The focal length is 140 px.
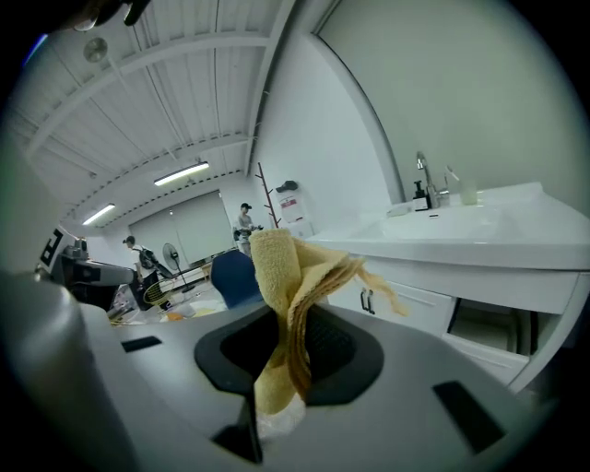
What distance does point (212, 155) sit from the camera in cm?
278.8

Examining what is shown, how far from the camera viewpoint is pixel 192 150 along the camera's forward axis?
2144 millimetres

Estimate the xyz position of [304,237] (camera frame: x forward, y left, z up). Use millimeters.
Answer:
(1734, -121, -44)

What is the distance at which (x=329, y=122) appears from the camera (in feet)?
3.00

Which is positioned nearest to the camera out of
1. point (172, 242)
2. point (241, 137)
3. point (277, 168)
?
point (277, 168)

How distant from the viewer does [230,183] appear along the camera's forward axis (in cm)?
407.3

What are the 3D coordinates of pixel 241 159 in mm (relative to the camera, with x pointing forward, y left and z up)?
(3588, 1525, 2157)

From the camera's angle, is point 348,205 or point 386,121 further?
point 348,205

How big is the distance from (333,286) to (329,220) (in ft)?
4.43

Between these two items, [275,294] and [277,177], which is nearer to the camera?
[275,294]

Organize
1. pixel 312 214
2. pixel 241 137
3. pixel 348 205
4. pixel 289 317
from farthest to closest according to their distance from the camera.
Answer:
pixel 241 137 > pixel 312 214 > pixel 348 205 > pixel 289 317

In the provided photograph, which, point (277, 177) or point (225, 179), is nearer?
point (277, 177)

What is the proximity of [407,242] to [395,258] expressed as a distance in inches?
3.28

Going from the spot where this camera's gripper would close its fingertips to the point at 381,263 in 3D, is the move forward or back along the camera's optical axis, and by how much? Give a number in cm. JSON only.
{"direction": "forward", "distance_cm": 30.2}

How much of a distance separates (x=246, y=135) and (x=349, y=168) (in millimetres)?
2708

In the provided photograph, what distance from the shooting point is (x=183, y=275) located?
10.785 feet

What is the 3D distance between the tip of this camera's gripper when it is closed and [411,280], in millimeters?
410

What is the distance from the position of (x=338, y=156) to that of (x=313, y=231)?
0.98 meters

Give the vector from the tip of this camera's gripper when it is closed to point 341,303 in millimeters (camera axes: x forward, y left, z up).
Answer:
(603, -267, -338)

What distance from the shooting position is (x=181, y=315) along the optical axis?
1.29 meters

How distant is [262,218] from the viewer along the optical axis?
173.65 inches

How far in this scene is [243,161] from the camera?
3804 mm

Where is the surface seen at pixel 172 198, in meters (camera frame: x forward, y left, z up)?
(3.395, 3.742, 1.080)

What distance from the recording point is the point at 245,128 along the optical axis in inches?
95.22

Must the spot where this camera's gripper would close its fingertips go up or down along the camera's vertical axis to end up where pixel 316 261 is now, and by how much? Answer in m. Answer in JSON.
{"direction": "up", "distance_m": 0.032}

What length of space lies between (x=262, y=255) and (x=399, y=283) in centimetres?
46.2

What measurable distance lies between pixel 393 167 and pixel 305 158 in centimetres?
89.8
